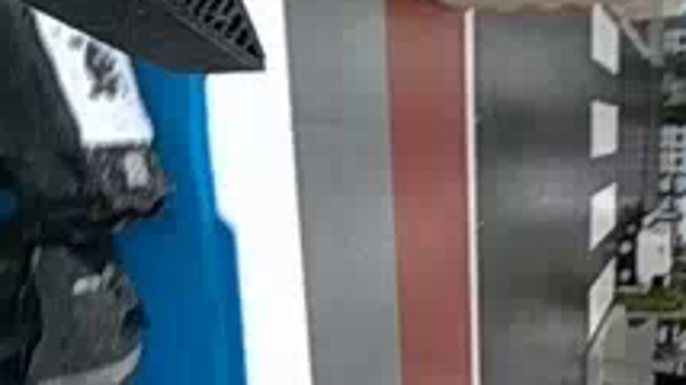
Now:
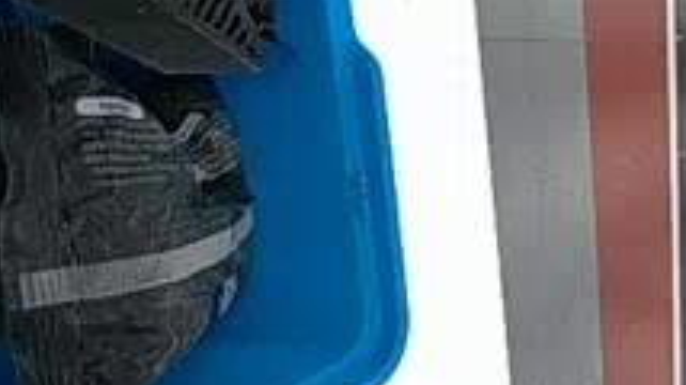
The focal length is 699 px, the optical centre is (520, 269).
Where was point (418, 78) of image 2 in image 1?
[249, 214]
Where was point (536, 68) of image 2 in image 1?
[343, 146]
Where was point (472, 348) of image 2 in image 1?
out of view
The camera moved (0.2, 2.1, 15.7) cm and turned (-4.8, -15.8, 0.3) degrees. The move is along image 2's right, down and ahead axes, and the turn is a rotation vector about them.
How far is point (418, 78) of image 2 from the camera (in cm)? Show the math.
Same point in image 1: (249, 214)
Lens distortion: small
Corrected for the turn = (249, 214) rotated by (4.8, 15.8, -0.3) degrees = (452, 161)
Parallax in y = 161 - 78 = 83 px
Pixels from centre = 161 - 269 = -108 px
Depth = (focal length * move down - pixels from centre * move ahead) / parallax = (699 * 2.1 - (-108) * 15.7) / 83 = (1467.9 - (-1695.6)) / 83 = 3163.5 / 83 = 38.1 cm
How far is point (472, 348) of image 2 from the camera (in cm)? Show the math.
Same point in image 1: out of view, so can't triangulate
Depth ~ 44.7 cm
